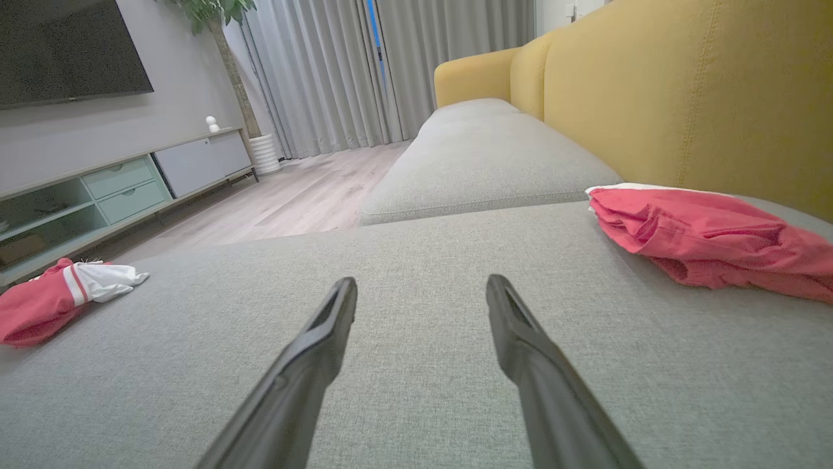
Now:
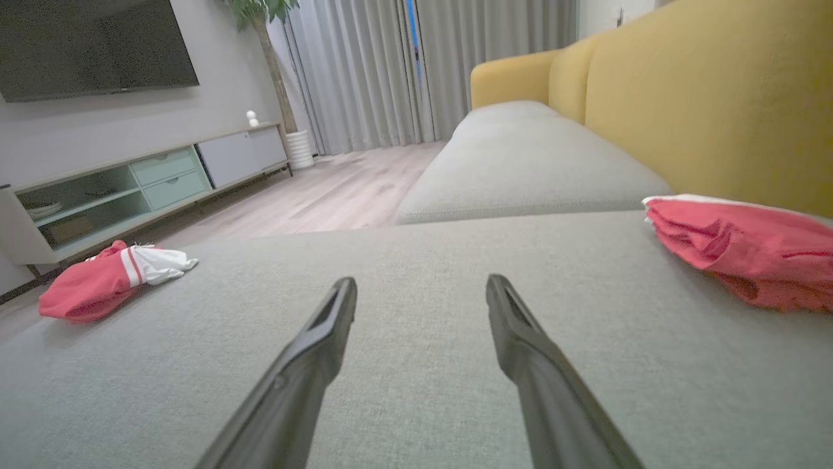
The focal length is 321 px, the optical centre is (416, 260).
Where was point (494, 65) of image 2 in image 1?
[456, 64]
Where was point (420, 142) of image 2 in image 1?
[388, 142]
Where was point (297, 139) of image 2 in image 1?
[261, 144]
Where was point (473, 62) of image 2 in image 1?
[436, 61]
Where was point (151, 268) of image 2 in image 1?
[97, 285]
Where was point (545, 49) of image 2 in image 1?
[505, 47]
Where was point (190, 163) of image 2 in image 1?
[147, 173]
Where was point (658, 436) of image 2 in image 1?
hidden
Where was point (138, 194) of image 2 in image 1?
[92, 208]
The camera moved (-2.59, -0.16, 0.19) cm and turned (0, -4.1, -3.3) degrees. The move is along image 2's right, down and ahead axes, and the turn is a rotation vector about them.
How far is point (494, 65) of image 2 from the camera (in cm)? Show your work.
Same point in image 1: (456, 64)
Lens distortion: small
With the camera's turn undone = (456, 64) rotated by (0, 4.1, 3.3) degrees = (491, 65)
Shift in x = 491 - 494 = -3 px, too small to triangulate
Depth ≈ 247.4 cm
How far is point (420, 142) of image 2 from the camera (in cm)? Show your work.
Same point in image 1: (388, 142)
Lens distortion: small
With the camera's turn undone = (388, 142) rotated by (0, 4.1, 3.3) degrees = (418, 142)
Shift in x = 418 - 420 = -2 px, too small to triangulate
Depth ≈ 368.4 cm
